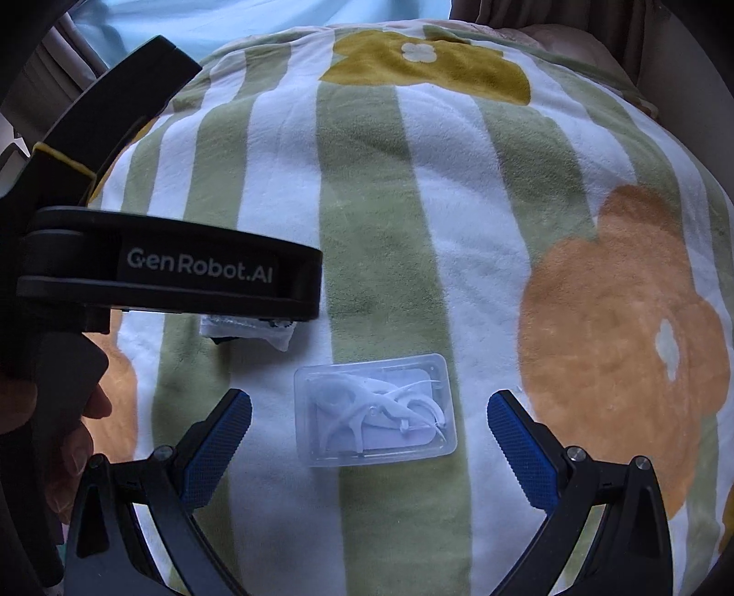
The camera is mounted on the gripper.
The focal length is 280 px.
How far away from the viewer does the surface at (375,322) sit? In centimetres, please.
15.7 cm

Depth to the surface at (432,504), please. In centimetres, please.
11.8 cm

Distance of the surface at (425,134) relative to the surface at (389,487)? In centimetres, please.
22.8 cm

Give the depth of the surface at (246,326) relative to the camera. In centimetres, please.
14.3 cm

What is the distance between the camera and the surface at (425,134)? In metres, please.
0.174 m

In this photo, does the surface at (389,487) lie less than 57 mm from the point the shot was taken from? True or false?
False

